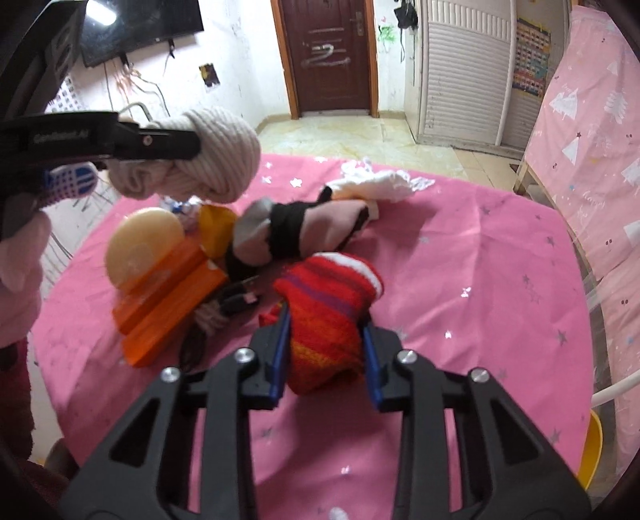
the crumpled white tissue at x=380, y=180 distance to camera (inches): 6.5
estimated depth of the cream round disc at x=143, y=247 (inches): 5.6
the spot at pixel x=285, y=408 distance to camera (inches): 4.4
camera range to the pink star cloth at x=479, y=281 (inches): 5.7
